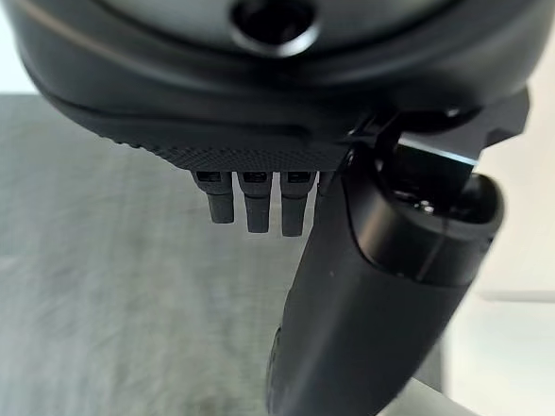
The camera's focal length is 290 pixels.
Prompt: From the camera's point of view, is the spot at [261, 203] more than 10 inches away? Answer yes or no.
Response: no

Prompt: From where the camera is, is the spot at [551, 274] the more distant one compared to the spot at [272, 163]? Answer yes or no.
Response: yes

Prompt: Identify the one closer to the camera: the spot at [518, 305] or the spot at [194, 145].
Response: spot at [194, 145]

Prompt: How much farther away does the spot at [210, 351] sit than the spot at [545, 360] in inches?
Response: 9.1

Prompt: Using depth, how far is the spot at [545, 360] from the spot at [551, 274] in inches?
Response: 4.5

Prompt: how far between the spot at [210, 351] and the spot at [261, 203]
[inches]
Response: 21.9

